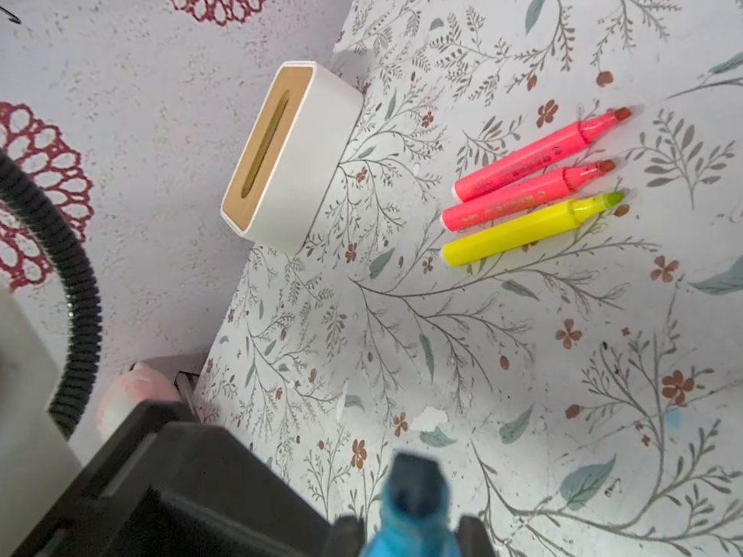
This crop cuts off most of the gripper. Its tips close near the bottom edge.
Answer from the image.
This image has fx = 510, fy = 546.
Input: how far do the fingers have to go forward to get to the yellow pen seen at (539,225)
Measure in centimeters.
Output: About 19.7 cm along the axis.
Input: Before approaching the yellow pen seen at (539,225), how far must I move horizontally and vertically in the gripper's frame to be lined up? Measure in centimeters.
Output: Shift 7.4 cm to the right and 2.6 cm down.
